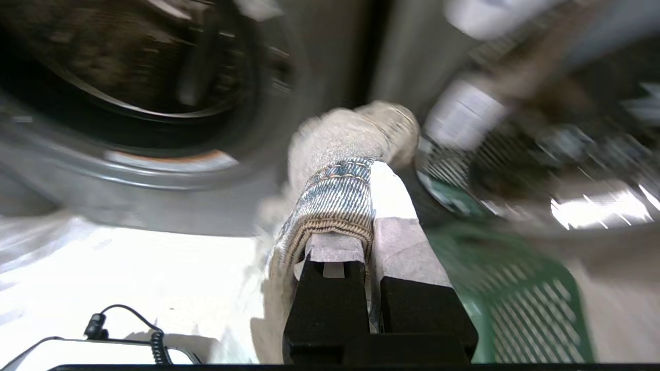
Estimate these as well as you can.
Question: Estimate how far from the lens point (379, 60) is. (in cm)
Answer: 40.0 cm.

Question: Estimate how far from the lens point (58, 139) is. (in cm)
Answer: 59.8 cm.

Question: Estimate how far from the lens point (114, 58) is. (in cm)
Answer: 75.0 cm.

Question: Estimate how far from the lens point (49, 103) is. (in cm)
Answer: 57.1 cm.

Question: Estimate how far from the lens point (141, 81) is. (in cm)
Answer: 77.3 cm.

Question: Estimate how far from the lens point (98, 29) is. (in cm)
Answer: 74.1 cm.

